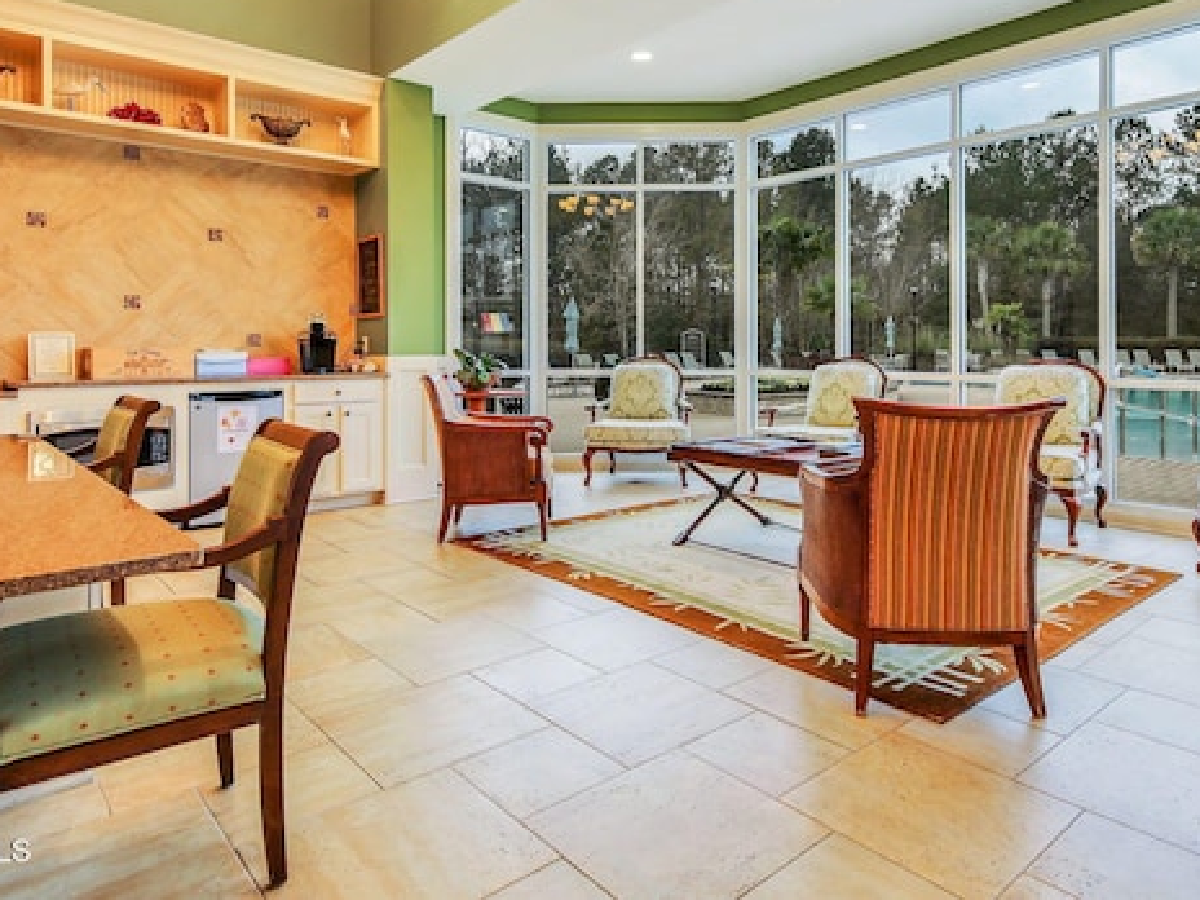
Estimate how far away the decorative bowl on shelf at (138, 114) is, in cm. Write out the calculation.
Opposite edges: (107, 112), (162, 120)
True size: about 34.0 cm
Size in the image = sqrt((162 - 107)^2 + (120 - 112)^2) = 56 px
Focal length: about 800 px
Depth = focal length * true size / size in the image = 800 * 34.0 / 56 = 485.7 cm
